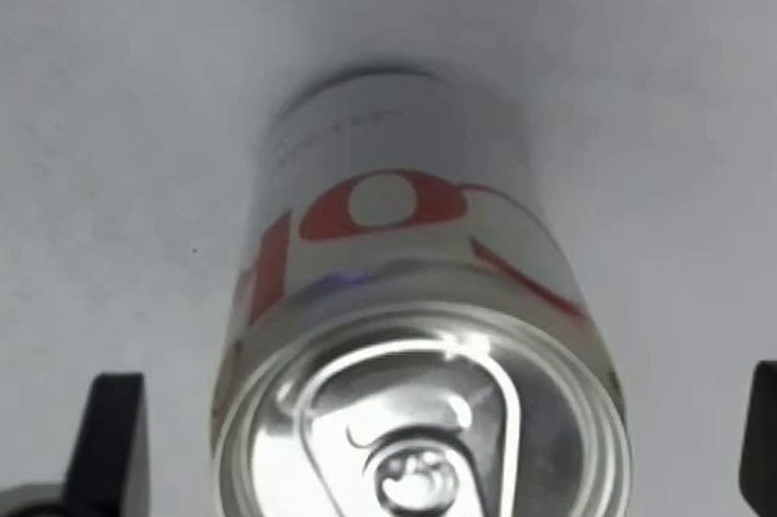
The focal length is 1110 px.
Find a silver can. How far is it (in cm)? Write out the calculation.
Position in the image: (417, 345)
Opposite edges: (217, 380), (595, 324)
Size in the image = sqrt((595 - 217)^2 + (380 - 324)^2) = 382 px
Physical size ≈ 5.0 cm
Depth = focal length * physical size / size in the image = 1110 * 5.0 / 382 = 14.5 cm
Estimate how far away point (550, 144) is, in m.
0.231
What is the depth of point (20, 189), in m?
0.245
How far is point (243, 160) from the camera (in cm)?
23.8
